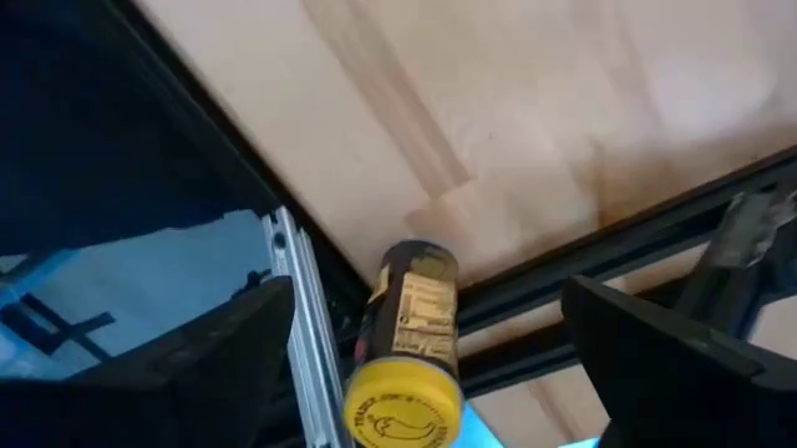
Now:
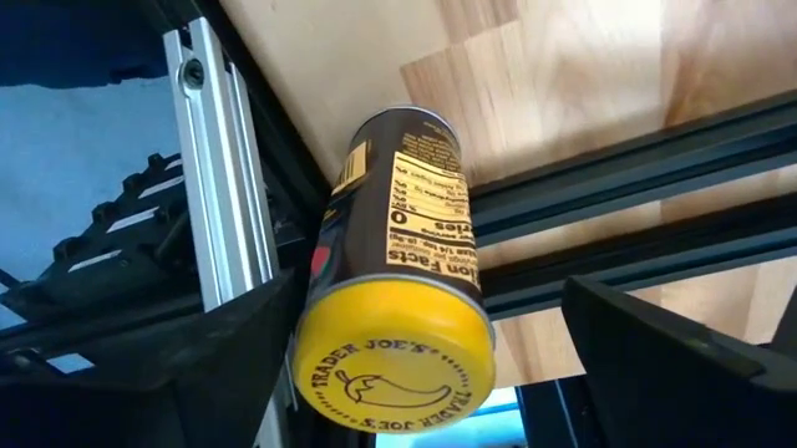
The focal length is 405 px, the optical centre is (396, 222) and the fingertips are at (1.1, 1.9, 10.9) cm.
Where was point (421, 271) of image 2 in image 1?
[412, 354]
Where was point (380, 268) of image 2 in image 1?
[389, 353]
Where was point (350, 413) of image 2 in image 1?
[379, 444]
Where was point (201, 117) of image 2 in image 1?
[285, 266]
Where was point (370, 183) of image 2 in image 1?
[389, 296]
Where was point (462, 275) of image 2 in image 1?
[439, 355]
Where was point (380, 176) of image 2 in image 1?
[394, 291]
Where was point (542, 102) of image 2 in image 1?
[504, 224]
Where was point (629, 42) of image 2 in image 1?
[551, 182]
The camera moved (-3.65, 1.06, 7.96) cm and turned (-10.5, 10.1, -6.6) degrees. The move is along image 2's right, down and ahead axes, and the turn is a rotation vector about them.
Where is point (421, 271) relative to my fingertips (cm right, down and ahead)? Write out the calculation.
Match in image 1: (412, 354)
Lens distortion: small
Without the rotation = (412, 354) rotated by (10.5, -10.1, 6.6) degrees = (330, 274)
Parallax in x = 330 - 421 = -91 px
Pixels from centre = 330 - 396 = -66 px
Depth = (focal length * move right - pixels from centre * move ahead) / parallax = (405 * (-3.65) - (-66) * 7.96) / (-91) = (-1478.25 - (-525.36)) / (-91) = -952.89 / (-91) = 10.5 cm
Right of the camera = (x - centre x) * depth / focal length = (421 - 396) * 10.5 / 405 = 0.6 cm
Down from the camera = (y - centre y) * depth / focal length = (271 - 222) * 10.5 / 405 = 1.3 cm
Offset = (right, down, depth) - fingertips = (0.6, 1.3, 10.5) - (1.1, 1.9, 10.9) = (-0.5, -0.6, -0.4) cm
Is that point where the fingertips would close? yes
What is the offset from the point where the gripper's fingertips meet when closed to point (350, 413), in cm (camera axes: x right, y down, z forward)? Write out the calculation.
Match in image 1: (379, 444)
Lens distortion: small
Without the rotation = (379, 444) rotated by (10.5, -10.1, 6.6) degrees = (290, 353)
Parallax in x = 290 - 350 = -60 px
Pixels from centre = 290 - 396 = -106 px
Depth = (focal length * move right - pixels from centre * move ahead) / parallax = (405 * (-3.65) - (-106) * 7.96) / (-60) = (-1478.25 - (-843.76)) / (-60) = -634.49 / (-60) = 10.6 cm
Right of the camera = (x - centre x) * depth / focal length = (350 - 396) * 10.6 / 405 = -1.2 cm
Down from the camera = (y - centre y) * depth / focal length = (413 - 222) * 10.6 / 405 = 5.0 cm
Offset = (right, down, depth) - fingertips = (-1.2, 5.0, 10.6) - (1.1, 1.9, 10.9) = (-2.3, 3.1, -0.3) cm
Is that point where the fingertips would close? no
